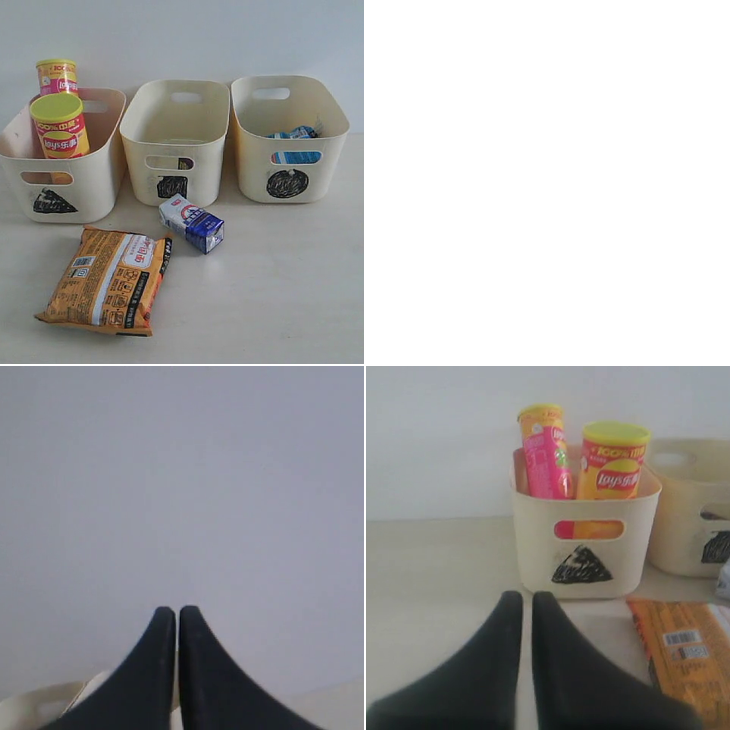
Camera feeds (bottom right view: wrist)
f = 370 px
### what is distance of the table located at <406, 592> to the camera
The depth is 495 mm.

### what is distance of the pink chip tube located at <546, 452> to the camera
The depth is 537 mm.

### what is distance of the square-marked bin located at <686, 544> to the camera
The depth is 486 mm.

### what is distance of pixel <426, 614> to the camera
The depth is 457 mm.

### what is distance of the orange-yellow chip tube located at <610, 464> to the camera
The depth is 382 mm.

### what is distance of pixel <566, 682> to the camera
The depth is 66 mm.

